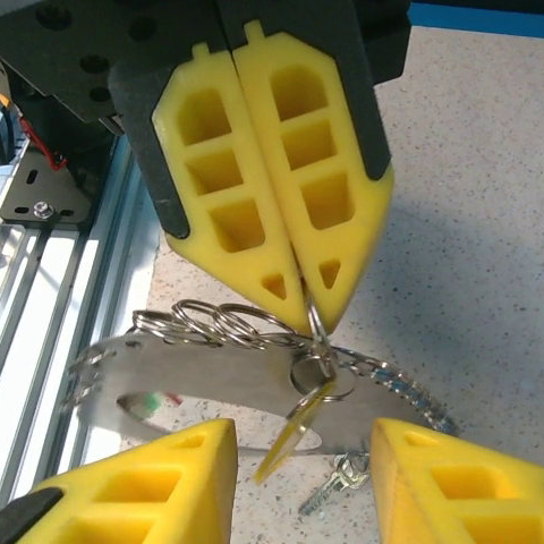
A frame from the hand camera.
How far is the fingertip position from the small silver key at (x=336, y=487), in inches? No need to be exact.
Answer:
8 inches.
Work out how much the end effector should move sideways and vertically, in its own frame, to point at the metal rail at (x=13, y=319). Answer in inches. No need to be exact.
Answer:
8 inches left, 4 inches down.
